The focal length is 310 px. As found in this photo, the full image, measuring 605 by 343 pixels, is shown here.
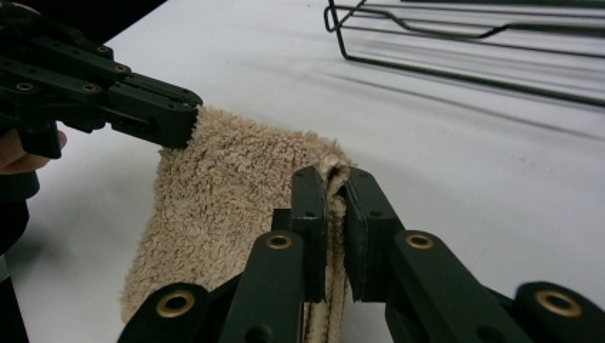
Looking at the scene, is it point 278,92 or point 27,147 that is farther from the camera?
point 278,92

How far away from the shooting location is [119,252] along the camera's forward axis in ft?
0.733

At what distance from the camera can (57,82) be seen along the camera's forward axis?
135 millimetres

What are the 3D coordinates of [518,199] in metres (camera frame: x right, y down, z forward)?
(0.115, 0.015, 0.164)

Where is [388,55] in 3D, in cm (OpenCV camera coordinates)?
(7.8, -10.3, 27.6)

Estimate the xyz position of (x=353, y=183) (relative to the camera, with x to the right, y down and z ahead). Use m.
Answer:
(0.015, 0.004, 0.092)

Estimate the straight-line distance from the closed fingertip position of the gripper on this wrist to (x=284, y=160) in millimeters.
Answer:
20

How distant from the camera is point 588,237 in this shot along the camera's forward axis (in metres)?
0.144

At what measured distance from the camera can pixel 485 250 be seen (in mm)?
153

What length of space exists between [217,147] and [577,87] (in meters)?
0.225

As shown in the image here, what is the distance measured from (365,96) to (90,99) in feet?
0.612

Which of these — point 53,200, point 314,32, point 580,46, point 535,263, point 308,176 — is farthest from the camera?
point 314,32

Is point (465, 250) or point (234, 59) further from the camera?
point (234, 59)

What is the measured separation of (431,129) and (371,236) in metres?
0.159

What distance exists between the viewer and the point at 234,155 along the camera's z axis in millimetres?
138

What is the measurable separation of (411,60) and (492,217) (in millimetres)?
154

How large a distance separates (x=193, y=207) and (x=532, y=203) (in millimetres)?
179

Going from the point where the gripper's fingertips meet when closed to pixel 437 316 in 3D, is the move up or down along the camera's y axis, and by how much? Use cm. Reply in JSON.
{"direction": "down", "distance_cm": 1.7}

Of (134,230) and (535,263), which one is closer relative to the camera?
(535,263)

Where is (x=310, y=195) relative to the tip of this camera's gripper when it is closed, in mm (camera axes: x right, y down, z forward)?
(-7, 0, -29)

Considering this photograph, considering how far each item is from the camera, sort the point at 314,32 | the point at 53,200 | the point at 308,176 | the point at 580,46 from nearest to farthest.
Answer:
the point at 308,176 → the point at 580,46 → the point at 53,200 → the point at 314,32

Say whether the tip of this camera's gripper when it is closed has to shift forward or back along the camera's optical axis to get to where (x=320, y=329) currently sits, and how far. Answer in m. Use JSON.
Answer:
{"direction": "back", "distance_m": 0.023}

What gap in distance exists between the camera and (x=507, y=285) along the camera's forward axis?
0.141m

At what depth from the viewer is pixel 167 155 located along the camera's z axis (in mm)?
168

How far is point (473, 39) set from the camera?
25.5cm

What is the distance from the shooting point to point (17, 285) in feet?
0.764

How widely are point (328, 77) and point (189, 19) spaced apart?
1.073ft
